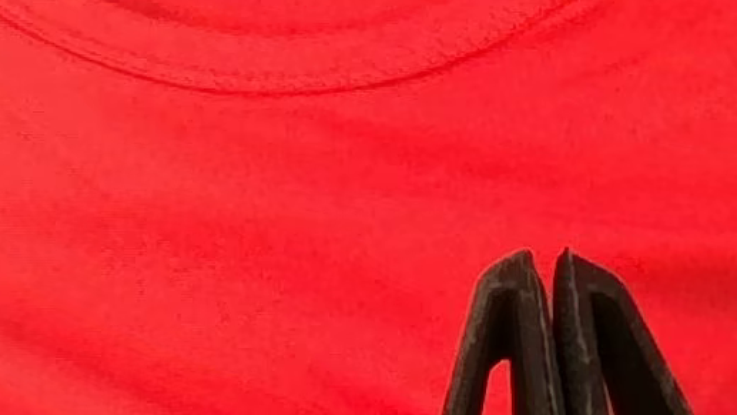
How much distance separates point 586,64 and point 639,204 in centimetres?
3.0

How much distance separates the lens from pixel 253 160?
0.636ft

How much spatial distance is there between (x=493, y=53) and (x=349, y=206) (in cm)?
4.2

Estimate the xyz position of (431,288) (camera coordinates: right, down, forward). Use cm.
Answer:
(1.3, 1.6, 18.1)

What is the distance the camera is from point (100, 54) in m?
0.203

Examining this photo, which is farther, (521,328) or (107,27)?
(107,27)

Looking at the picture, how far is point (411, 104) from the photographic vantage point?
0.621 ft

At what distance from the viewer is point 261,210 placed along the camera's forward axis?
7.52 inches

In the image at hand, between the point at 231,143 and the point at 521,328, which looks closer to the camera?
the point at 521,328

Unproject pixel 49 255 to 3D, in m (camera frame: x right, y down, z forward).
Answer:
(-0.065, 0.011, 0.198)

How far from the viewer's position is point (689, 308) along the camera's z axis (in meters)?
0.168

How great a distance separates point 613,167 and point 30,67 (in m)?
0.124

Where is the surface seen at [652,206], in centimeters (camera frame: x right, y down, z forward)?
(5.6, 0.0, 17.6)

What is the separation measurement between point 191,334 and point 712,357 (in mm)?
102

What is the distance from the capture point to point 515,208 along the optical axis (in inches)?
7.19

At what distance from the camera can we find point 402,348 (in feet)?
0.591

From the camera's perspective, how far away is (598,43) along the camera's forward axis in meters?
0.185

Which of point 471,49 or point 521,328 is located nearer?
point 521,328

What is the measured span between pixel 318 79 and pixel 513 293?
0.304ft

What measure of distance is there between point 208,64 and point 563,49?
0.240 ft

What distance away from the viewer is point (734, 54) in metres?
0.179
